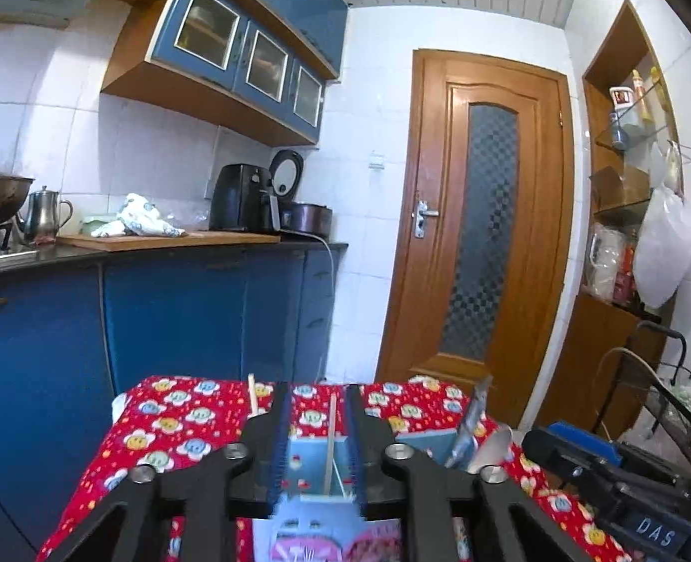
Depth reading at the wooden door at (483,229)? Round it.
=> 1.4m
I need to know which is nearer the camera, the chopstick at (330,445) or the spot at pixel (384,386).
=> The chopstick at (330,445)
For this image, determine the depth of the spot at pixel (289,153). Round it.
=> 1.4m
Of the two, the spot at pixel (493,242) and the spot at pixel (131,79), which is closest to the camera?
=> The spot at pixel (131,79)
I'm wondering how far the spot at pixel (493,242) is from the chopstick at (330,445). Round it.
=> 1.4m
